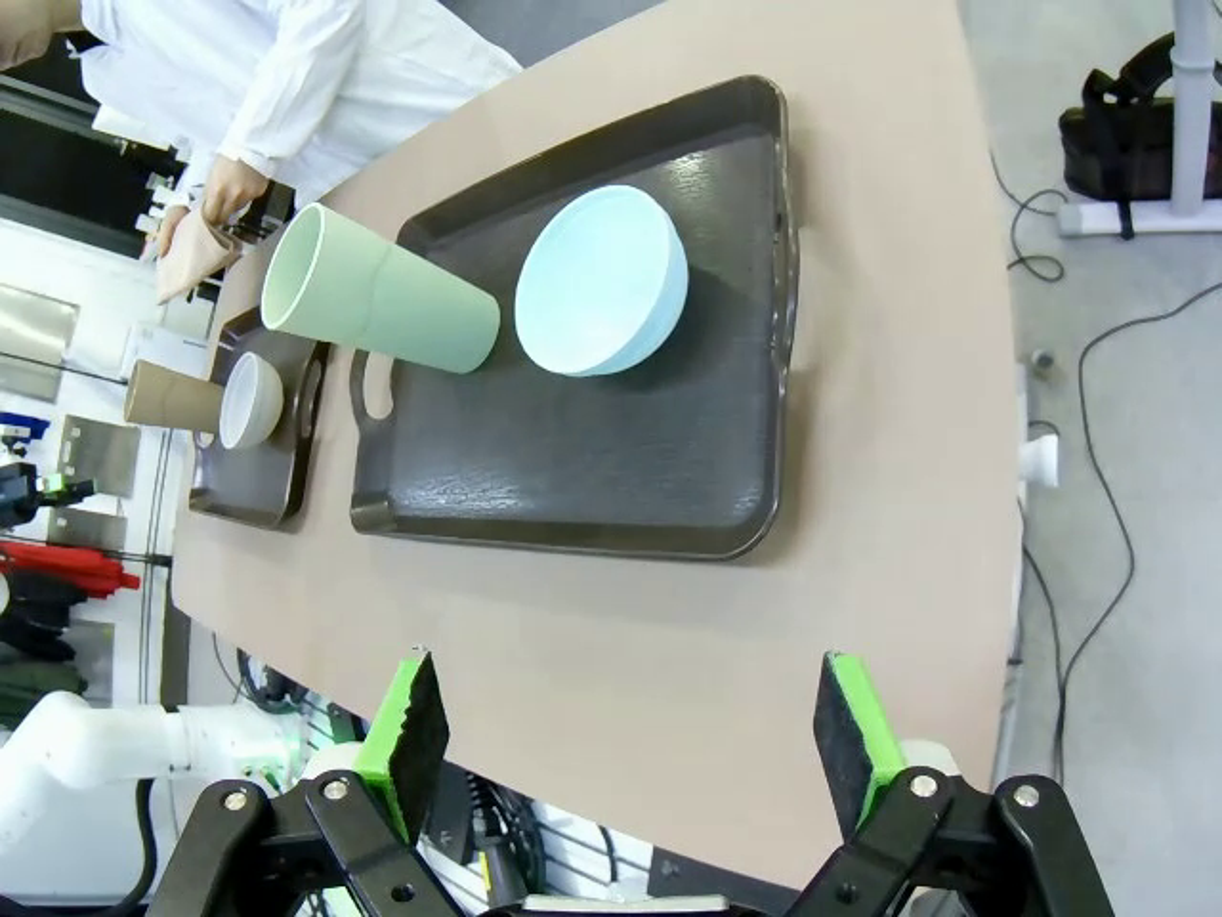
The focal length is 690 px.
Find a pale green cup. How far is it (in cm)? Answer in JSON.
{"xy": [340, 285], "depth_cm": 39.6}
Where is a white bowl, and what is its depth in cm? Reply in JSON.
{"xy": [252, 405], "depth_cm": 68.1}
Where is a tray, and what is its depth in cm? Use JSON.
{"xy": [652, 459], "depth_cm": 39.7}
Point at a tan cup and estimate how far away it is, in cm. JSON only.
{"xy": [163, 396], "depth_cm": 76.9}
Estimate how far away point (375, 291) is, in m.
0.416
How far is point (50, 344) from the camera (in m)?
3.022
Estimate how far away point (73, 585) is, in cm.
306.7
